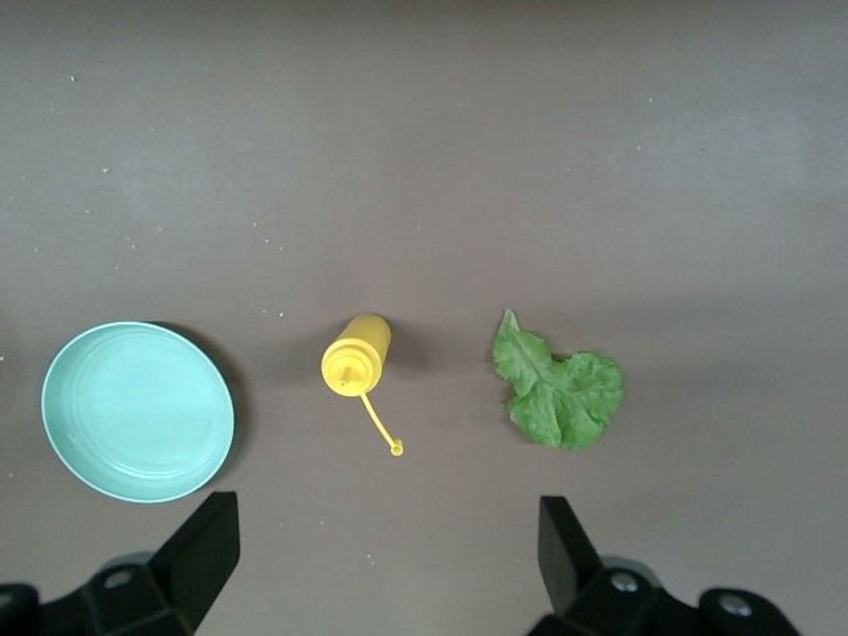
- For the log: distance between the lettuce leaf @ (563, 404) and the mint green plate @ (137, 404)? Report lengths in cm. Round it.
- 46 centimetres
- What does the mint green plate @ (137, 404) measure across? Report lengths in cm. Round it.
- 20 centimetres
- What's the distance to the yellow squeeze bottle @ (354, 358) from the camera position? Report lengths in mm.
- 394 millimetres
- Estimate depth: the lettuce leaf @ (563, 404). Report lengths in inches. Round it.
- 22 inches
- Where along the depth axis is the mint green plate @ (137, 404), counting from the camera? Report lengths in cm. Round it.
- 55 centimetres
